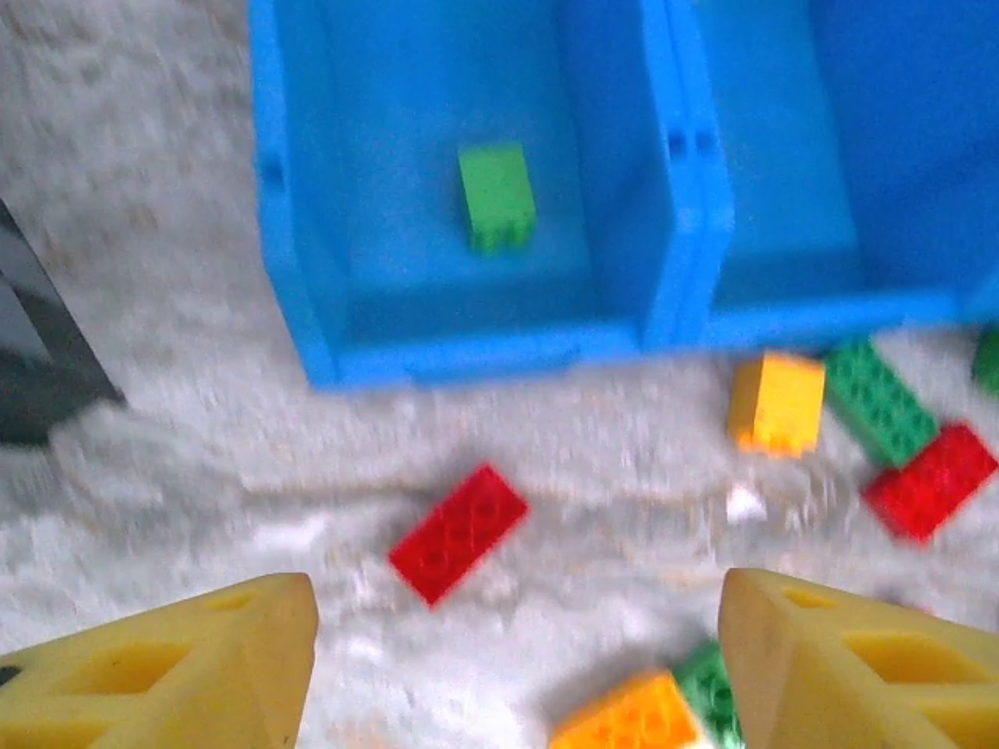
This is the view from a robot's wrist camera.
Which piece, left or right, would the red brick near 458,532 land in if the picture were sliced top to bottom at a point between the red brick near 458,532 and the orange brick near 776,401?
left
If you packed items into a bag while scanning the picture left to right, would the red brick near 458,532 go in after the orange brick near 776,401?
no
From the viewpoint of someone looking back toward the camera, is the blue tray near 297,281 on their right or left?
right
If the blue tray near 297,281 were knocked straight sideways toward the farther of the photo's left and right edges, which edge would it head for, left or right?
right
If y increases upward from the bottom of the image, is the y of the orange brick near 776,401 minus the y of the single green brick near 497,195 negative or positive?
negative
